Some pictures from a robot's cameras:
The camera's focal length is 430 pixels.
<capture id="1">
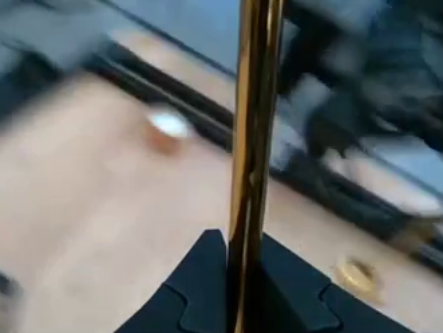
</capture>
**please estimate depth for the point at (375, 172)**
751 millimetres

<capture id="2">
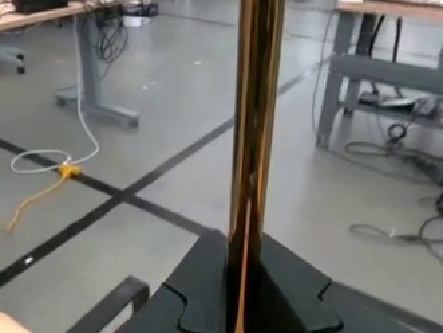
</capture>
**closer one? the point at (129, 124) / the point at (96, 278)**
the point at (96, 278)

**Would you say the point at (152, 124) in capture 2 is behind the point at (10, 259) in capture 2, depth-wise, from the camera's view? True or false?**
true

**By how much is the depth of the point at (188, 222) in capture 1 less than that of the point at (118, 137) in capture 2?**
2007 millimetres

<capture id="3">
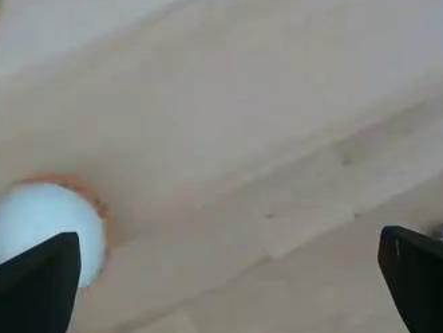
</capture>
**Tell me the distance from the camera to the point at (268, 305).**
410 millimetres

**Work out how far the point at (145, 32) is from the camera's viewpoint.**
230 millimetres

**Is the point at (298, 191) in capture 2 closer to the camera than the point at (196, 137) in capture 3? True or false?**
false

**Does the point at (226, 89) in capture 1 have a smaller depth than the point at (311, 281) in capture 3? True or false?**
false

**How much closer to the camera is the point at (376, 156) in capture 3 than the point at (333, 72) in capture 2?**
1983 millimetres

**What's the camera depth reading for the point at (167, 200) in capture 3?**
237 millimetres

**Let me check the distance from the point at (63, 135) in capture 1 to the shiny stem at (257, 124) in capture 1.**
524 millimetres

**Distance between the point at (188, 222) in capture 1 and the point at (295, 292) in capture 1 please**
470 millimetres

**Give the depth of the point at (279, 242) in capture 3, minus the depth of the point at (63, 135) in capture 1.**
-144 millimetres

